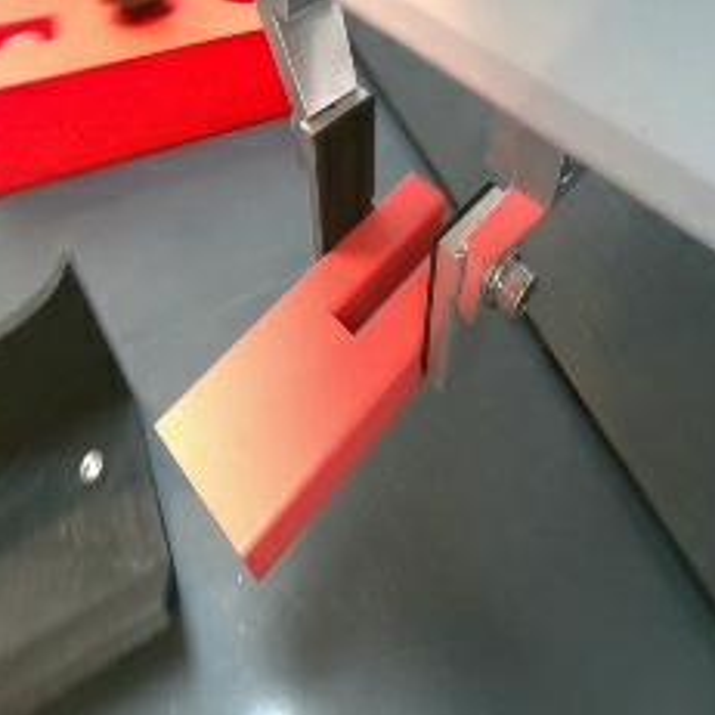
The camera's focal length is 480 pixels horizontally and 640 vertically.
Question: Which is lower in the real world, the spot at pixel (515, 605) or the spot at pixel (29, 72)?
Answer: The spot at pixel (515, 605).

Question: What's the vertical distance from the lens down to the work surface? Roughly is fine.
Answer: 210 millimetres.

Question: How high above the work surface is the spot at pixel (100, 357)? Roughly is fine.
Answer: 34 millimetres.

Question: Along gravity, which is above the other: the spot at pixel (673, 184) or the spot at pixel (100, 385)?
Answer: The spot at pixel (673, 184).

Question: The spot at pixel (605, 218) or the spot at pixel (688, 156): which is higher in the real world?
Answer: The spot at pixel (688, 156).

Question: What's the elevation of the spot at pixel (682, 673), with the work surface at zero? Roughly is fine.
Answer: 0 millimetres.

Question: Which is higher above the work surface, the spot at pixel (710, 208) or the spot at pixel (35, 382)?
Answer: The spot at pixel (710, 208).

